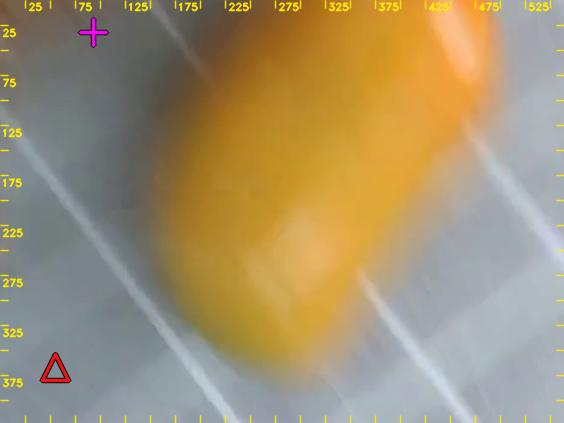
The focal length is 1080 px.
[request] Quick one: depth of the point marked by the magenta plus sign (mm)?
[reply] ~283 mm
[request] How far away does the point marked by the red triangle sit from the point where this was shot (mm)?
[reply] ~271 mm
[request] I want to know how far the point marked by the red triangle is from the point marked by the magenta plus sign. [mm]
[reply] ~87 mm
